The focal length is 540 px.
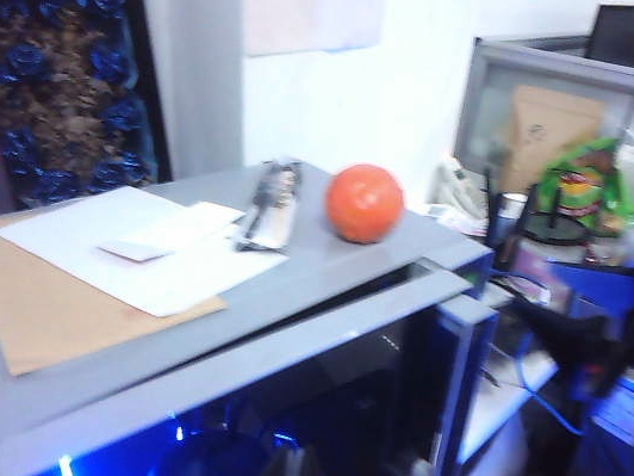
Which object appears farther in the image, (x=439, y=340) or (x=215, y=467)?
(x=439, y=340)

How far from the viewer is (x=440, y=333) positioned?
456 millimetres

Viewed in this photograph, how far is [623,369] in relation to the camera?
1.119ft

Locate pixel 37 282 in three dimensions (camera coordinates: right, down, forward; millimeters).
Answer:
(-210, 33, 422)

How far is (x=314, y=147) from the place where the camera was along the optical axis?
3.009 ft

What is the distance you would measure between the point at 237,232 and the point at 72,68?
1.161 feet

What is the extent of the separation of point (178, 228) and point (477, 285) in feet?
0.990

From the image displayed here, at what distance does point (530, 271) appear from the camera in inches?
37.21

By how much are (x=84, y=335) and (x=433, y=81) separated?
0.894 meters

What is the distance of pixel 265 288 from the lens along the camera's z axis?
0.440m

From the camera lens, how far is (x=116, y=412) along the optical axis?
317mm

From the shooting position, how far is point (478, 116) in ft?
4.461

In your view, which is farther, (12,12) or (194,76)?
(194,76)

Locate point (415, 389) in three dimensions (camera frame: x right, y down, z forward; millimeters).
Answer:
(92, 142, 502)

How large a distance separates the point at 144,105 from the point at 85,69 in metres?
0.081

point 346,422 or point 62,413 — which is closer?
point 62,413

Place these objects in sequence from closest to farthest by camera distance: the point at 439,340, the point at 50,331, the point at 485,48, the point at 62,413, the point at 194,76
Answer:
the point at 62,413 < the point at 50,331 < the point at 439,340 < the point at 194,76 < the point at 485,48

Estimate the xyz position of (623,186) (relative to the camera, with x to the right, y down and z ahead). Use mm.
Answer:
(577, -96, 992)

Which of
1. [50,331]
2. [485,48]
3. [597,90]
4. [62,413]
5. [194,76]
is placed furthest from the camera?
[485,48]

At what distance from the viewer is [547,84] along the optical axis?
1201 millimetres

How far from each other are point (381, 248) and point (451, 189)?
0.733 metres

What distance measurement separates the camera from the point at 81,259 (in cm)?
45.5

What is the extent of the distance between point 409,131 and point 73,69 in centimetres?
63.2
